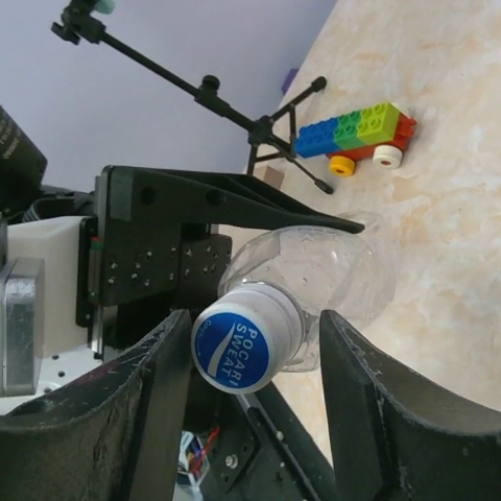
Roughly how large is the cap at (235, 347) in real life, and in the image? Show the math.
Physical size ≈ 3.7 cm
Endpoints: (205, 378), (287, 295)
Size in pixels = sqrt((287 - 205)^2 + (378 - 295)^2) = 117 px
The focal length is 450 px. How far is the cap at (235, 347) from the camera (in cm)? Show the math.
Depth = focal length * physical size / size in pixels = 450 * 3.7 / 117 = 14.2 cm
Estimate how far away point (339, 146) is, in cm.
47.7
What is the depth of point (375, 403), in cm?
7.8
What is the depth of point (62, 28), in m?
0.446
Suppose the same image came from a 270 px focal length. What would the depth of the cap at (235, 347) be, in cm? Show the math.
Depth = focal length * physical size / size in pixels = 270 * 3.7 / 117 = 8.5 cm
